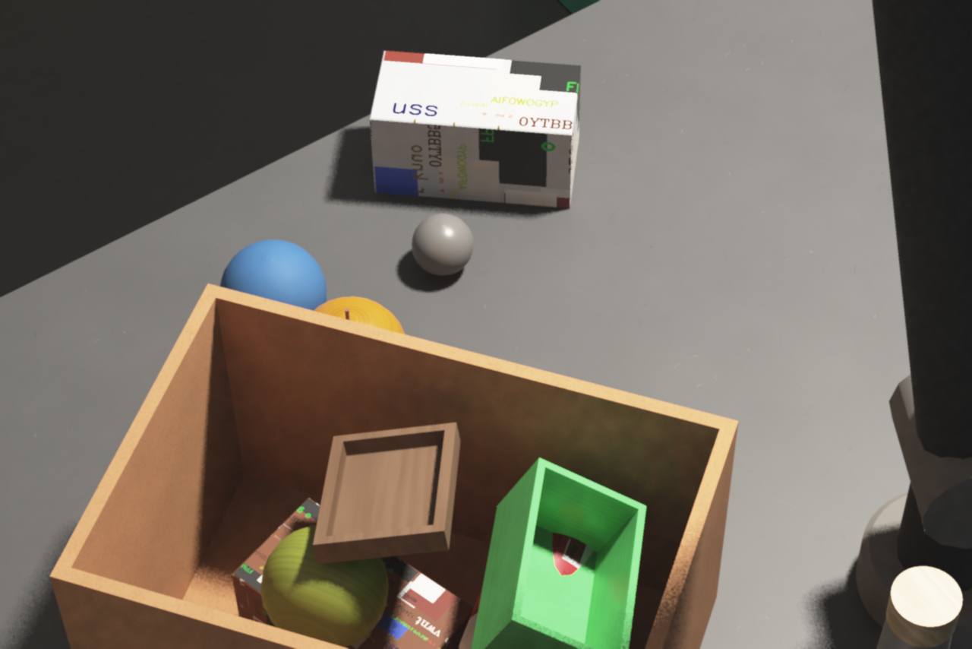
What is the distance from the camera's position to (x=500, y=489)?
130.1 cm

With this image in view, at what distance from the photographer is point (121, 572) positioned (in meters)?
1.215

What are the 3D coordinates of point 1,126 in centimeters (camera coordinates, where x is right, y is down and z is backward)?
(-56.8, -23.2, -268.5)

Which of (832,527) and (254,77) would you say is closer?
(832,527)

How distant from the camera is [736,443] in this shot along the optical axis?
1.395 meters

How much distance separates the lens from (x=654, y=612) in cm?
131.7

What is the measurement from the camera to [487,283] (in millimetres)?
1478

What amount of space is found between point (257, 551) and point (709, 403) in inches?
12.36

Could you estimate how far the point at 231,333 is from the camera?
1.273m

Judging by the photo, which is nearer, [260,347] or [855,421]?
[260,347]

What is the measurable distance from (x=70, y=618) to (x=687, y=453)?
333 millimetres

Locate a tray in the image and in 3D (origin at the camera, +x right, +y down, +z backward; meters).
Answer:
(388,494), at (-0.051, 0.089, -1.207)

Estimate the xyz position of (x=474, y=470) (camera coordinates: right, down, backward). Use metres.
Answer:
(-0.007, 0.082, -1.295)

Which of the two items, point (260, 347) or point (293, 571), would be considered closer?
point (293, 571)

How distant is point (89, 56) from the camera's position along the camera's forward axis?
2757mm

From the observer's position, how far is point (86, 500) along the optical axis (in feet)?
4.508

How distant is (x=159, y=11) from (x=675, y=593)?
1822 millimetres

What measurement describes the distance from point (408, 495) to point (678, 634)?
15.9cm
